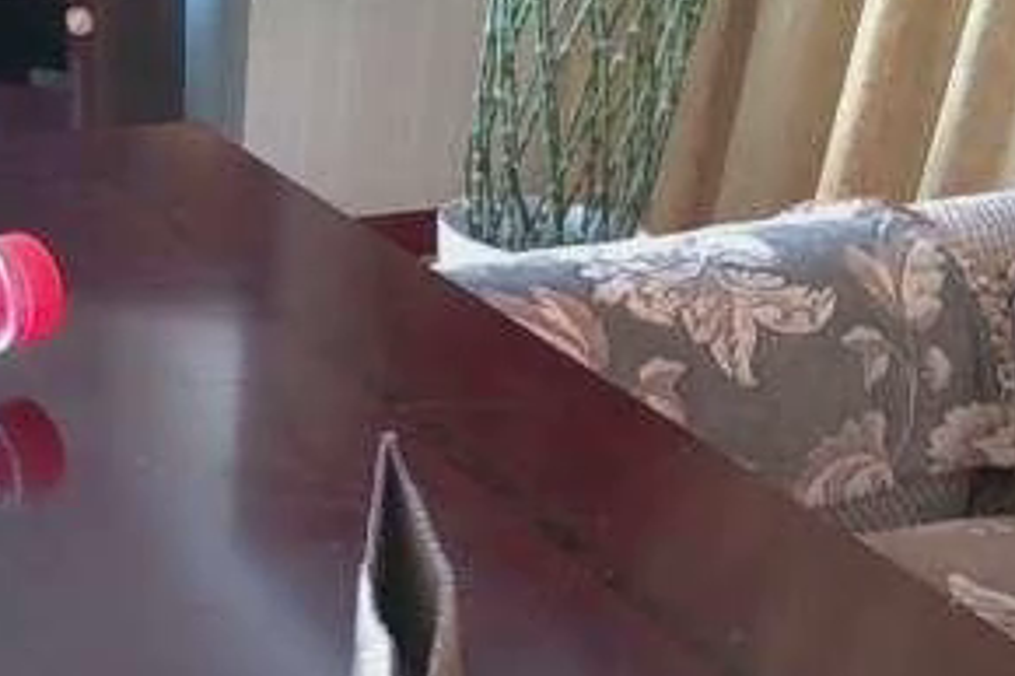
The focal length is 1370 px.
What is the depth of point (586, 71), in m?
1.976
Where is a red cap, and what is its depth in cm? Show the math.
Location: (5, 281)
Endpoints: (2, 235), (14, 343)
Size in the image = sqrt((14 - 2)^2 + (343 - 235)^2) = 109 px
Physical size: about 3.1 cm
Depth = focal length * physical size / size in the image = 1370 * 3.1 / 109 = 39.0 cm
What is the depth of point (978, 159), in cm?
216.6
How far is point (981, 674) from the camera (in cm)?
31.5
